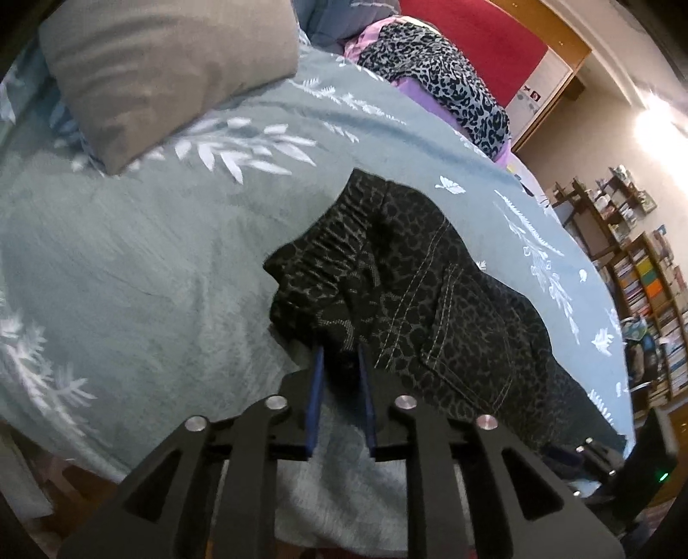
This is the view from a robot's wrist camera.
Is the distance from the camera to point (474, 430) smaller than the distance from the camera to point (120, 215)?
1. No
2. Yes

2

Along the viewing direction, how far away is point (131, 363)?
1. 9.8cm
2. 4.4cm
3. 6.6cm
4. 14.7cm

1

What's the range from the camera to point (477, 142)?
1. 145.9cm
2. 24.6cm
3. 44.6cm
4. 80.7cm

4

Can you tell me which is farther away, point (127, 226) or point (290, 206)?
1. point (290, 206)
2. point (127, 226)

1

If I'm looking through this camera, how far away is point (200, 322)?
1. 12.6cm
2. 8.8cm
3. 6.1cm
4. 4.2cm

1

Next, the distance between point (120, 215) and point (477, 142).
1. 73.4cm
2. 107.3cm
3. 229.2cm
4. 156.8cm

2

